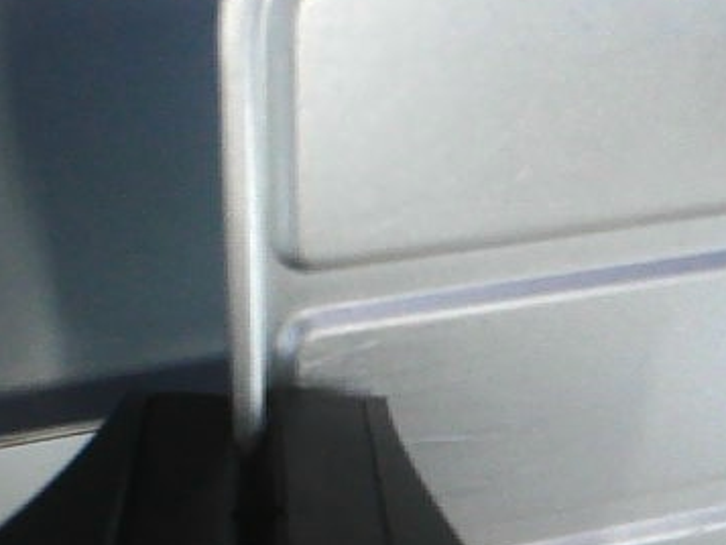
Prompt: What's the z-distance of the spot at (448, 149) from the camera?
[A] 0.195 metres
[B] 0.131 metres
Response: [B] 0.131 metres

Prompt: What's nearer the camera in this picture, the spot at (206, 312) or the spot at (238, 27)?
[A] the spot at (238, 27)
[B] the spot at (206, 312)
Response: [A] the spot at (238, 27)

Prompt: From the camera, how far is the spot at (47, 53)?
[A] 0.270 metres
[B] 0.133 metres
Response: [A] 0.270 metres

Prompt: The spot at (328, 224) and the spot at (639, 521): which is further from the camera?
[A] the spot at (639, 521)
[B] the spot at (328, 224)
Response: [A] the spot at (639, 521)

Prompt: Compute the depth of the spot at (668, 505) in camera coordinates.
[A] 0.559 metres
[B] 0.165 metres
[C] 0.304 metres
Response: [B] 0.165 metres

